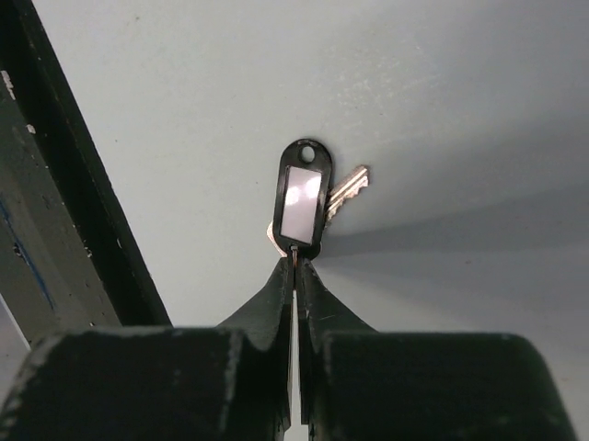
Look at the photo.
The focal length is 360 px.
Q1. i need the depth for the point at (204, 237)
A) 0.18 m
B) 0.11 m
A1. A

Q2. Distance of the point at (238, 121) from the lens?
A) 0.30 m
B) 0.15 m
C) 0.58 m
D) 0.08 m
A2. B

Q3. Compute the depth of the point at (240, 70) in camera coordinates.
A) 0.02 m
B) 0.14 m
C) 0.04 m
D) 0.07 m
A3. B

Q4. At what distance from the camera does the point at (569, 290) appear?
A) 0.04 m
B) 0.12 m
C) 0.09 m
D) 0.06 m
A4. B

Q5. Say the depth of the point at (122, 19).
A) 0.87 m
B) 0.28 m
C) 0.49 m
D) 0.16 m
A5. D

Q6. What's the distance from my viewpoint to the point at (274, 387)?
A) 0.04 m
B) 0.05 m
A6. B

